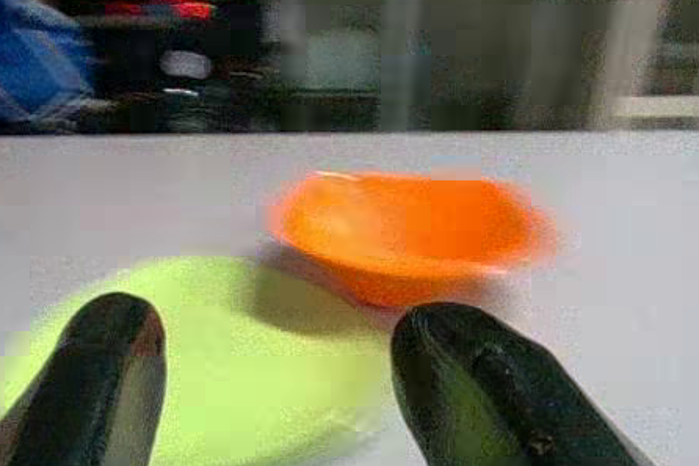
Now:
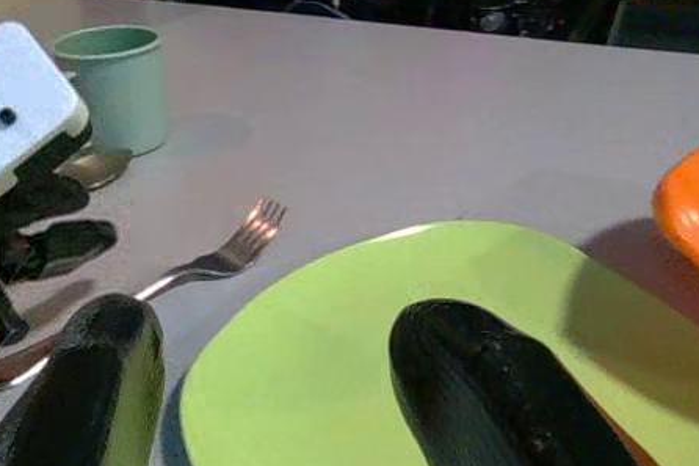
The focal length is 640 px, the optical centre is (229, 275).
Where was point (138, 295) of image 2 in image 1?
out of view
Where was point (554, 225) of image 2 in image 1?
[237, 251]
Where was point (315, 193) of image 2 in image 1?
[69, 261]
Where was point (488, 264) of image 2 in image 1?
[194, 279]
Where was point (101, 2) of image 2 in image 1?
out of view
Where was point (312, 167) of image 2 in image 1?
[63, 244]
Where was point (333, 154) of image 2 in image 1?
[78, 233]
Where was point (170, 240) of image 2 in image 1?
out of view
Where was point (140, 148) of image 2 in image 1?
out of view
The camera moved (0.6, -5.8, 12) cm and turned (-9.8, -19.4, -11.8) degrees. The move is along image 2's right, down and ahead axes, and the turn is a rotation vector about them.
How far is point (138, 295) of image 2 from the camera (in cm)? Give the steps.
In image 1: out of view, so can't triangulate
Estimated depth: about 32.6 cm
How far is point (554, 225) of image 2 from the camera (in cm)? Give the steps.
In image 1: (237, 251)
Lens distortion: small
Corrected for the turn = (237, 251) rotated by (9.8, 19.4, 11.8) degrees = (482, 160)
Shift in x = 482 - 554 = -72 px
Pixels from centre = 482 - 229 = 253 px
Depth = (focal length * move right - pixels from centre * move ahead) / shift = (640 * 0.6 - 253 * 12) / (-72) = (384 - 3036) / (-72) = -2652 / (-72) = 36.8 cm
